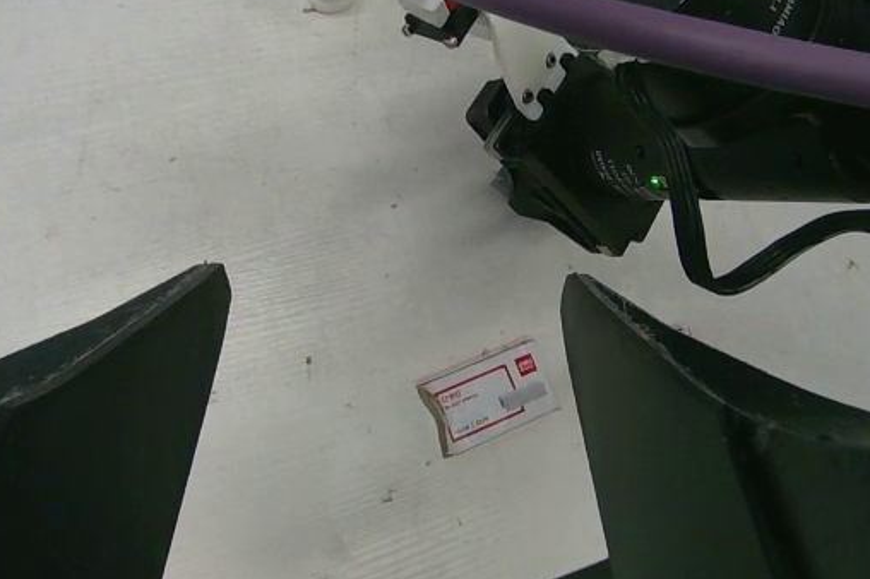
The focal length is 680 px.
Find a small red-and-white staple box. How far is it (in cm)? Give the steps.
Location: (490, 393)
Edge pixels: (436, 418), (544, 375)
Size in pixels = sqrt((544 - 436)^2 + (418 - 375)^2) = 116 px
Actual size ≈ 6.2 cm
Distance from the camera = focal length * actual size / size in pixels = 680 * 6.2 / 116 = 36.3 cm
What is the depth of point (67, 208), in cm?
35.4
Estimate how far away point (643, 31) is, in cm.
13.6
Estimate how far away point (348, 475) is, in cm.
34.3
